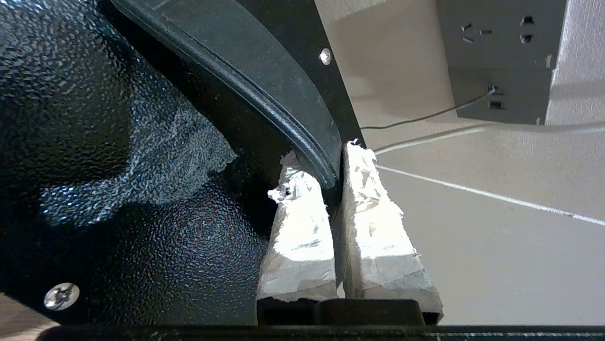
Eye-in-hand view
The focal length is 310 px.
Which is the far one, point column 525, row 28 or point column 145, row 284? point column 525, row 28
Taking point column 558, row 70 as the closer one, how much farther is point column 475, row 119? 10.1 centimeters
At what distance from the camera does point column 122, row 210 appear? 10.9 centimeters
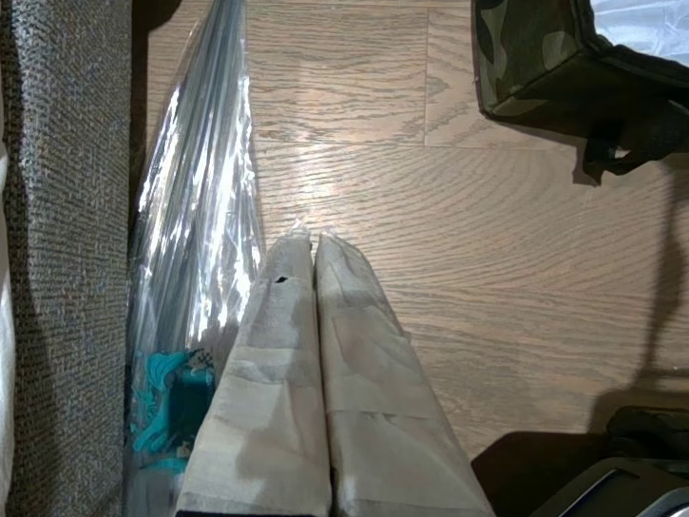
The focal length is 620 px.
Which is the far one, point column 68, row 277 or point column 131, row 373? point column 131, row 373
At what distance from the camera does point column 590, row 140 appear? 60.7 centimeters
